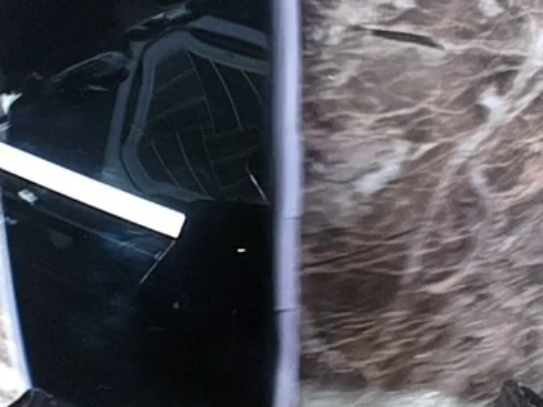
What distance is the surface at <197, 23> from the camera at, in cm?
10.4 centimetres.
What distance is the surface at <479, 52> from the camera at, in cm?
11.2 centimetres.
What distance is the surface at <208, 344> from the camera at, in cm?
11.8 centimetres.
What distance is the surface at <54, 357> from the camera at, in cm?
12.7 centimetres.
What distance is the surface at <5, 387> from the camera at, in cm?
14.7 centimetres.
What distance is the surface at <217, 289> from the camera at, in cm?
11.5 centimetres.
